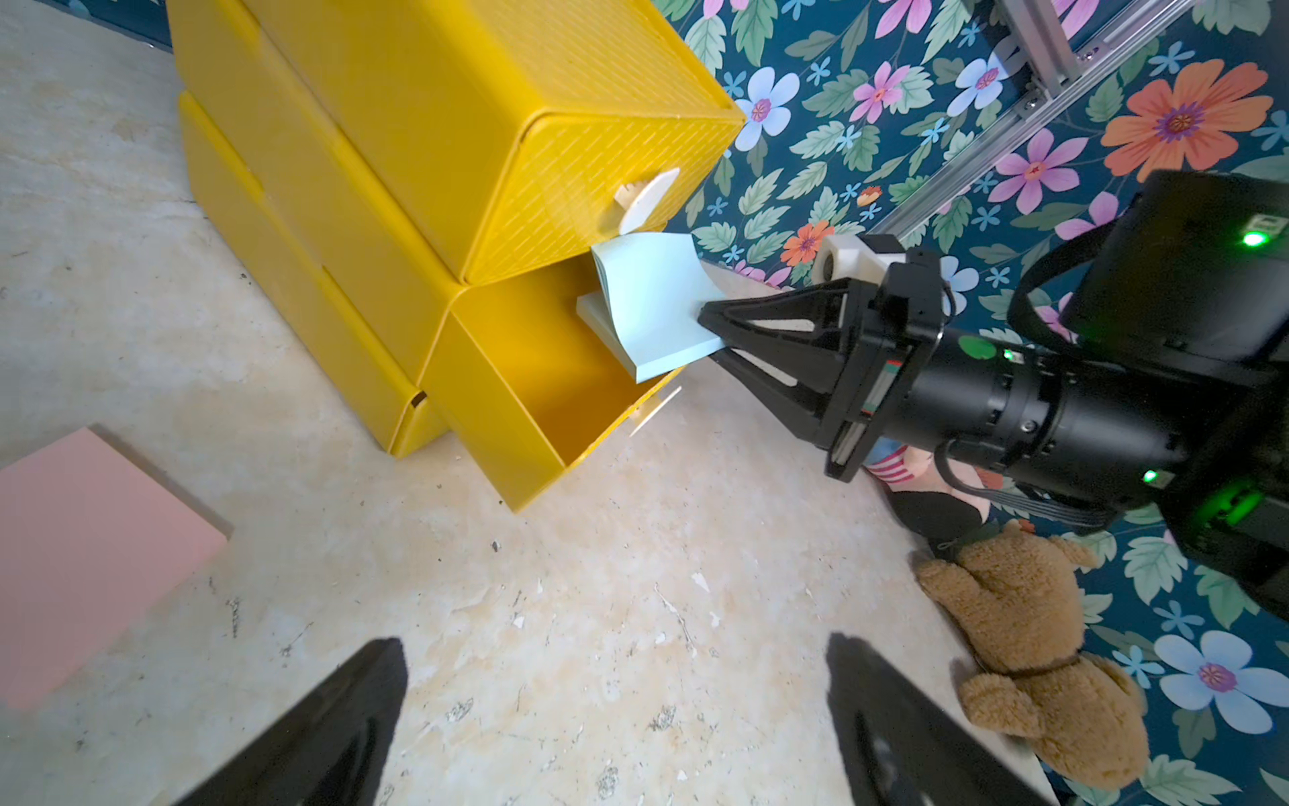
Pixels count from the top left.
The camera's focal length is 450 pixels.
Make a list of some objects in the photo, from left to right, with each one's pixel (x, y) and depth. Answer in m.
1. yellow drawer cabinet: [508, 132]; 0.133 m
2. brown teddy bear: [1014, 594]; 0.523 m

